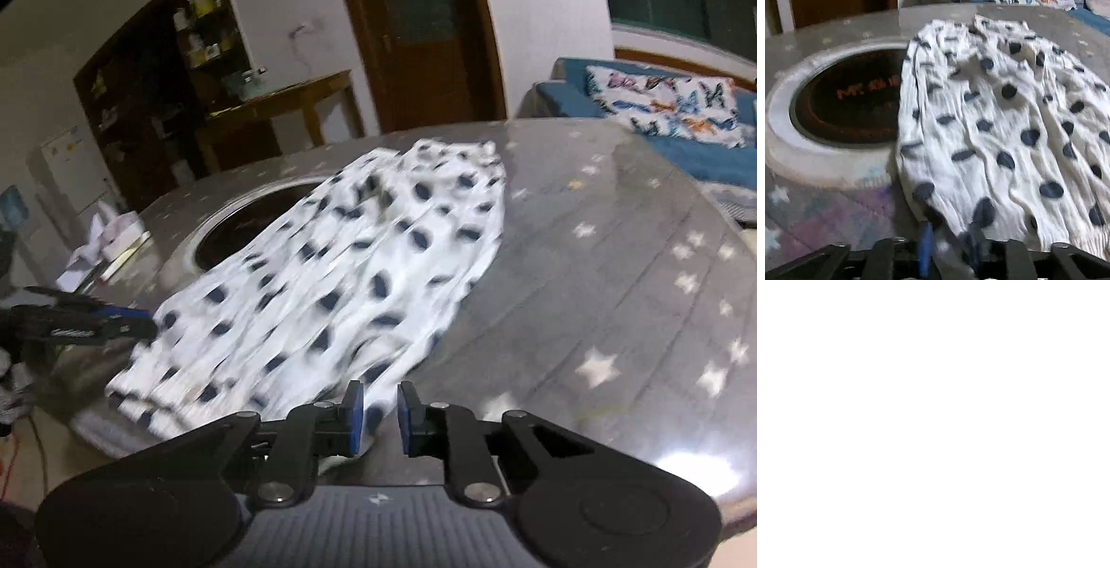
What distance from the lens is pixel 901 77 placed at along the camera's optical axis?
34.6cm

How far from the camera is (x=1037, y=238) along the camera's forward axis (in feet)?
0.513

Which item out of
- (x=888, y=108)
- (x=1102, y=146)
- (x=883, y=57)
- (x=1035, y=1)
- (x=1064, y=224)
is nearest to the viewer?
(x=1064, y=224)

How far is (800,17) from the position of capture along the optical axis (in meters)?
1.856

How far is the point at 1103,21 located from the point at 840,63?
2487 mm

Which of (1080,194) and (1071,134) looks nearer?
(1080,194)

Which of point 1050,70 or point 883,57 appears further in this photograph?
point 883,57

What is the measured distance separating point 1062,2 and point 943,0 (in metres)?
1.286

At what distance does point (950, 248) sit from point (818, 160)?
0.487 ft

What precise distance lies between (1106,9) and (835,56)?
2.938 m

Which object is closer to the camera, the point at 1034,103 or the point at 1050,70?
the point at 1034,103

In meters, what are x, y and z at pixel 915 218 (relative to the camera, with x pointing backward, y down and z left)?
(-0.191, 0.056, 0.016)

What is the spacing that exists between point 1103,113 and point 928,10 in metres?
0.466

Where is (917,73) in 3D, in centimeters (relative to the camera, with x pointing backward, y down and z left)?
(-33.5, -8.4, 2.5)

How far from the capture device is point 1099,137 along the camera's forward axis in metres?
0.232

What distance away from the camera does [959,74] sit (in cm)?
33.1

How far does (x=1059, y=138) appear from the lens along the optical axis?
22.7 cm

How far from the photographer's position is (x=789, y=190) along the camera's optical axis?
204mm

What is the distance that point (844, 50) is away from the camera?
41.5 centimetres

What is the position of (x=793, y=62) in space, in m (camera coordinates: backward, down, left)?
(-0.392, -0.132, 0.238)

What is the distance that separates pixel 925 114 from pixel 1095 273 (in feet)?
0.735

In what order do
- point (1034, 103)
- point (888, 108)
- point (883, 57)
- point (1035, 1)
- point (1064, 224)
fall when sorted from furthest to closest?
point (1035, 1)
point (883, 57)
point (888, 108)
point (1034, 103)
point (1064, 224)

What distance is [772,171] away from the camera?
220 mm
